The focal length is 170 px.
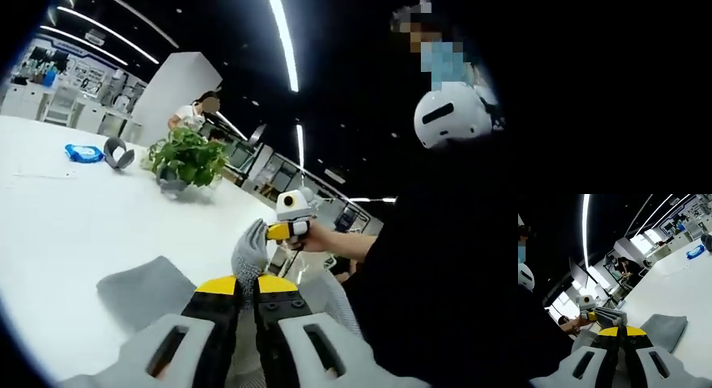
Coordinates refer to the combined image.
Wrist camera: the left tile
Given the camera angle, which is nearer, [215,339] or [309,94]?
[215,339]

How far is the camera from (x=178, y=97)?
2.739 m

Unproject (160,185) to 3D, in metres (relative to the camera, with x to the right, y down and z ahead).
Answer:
(-0.392, -0.048, 0.658)

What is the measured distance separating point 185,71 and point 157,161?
3071mm

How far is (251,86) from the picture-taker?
3301 mm

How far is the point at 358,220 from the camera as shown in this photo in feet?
16.372

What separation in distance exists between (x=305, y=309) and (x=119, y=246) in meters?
0.360

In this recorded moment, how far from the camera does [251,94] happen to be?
11.983 feet

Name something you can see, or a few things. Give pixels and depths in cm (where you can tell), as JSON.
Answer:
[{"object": "blue packet", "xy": [82, 152]}, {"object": "potted plant", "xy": [187, 161], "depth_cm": 69.3}]

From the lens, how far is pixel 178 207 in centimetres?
61.0

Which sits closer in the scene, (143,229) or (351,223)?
(143,229)

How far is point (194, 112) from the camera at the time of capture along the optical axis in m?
1.569

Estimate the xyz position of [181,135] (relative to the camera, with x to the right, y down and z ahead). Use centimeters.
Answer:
(-33.1, -28.7, 71.9)

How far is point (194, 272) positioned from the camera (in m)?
0.348

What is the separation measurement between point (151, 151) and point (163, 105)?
2.709m

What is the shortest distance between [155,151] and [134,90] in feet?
18.801

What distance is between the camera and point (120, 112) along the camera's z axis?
7.259ft

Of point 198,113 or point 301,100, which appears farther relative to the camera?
point 301,100
